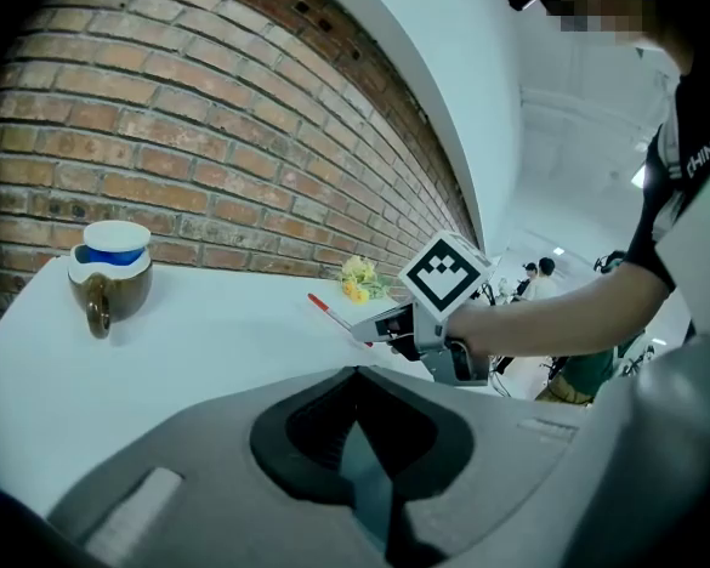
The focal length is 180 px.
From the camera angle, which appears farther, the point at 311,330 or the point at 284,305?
the point at 284,305

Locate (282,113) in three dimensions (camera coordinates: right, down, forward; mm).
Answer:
(-166, -382, 303)

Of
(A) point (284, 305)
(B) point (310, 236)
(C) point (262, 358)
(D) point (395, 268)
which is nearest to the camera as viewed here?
(C) point (262, 358)

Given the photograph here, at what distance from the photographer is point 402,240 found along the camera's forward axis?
0.894 m

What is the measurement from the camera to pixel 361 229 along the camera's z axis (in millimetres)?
661

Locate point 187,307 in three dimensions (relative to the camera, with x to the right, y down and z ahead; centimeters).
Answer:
(-21.8, 3.3, 19.1)

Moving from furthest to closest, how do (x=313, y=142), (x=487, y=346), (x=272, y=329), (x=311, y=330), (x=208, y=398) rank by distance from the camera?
1. (x=313, y=142)
2. (x=311, y=330)
3. (x=272, y=329)
4. (x=487, y=346)
5. (x=208, y=398)

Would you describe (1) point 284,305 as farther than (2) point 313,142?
No

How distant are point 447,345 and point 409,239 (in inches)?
33.12

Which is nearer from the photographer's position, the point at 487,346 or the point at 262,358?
the point at 487,346

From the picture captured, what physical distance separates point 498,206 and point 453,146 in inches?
59.57

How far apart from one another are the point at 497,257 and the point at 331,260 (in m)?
3.170

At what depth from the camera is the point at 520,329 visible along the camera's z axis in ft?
0.484

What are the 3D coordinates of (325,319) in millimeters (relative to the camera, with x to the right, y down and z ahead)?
(-53, 65, 327)

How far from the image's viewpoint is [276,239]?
464 millimetres

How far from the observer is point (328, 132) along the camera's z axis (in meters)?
0.397

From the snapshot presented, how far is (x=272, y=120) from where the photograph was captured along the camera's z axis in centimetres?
30.1

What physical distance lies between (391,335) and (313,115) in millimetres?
516

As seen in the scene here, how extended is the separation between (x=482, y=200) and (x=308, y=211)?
4.193 feet

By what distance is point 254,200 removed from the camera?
14.81 inches

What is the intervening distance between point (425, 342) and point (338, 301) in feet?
0.884

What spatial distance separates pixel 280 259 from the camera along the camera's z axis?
0.504 metres

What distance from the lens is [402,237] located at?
877 millimetres
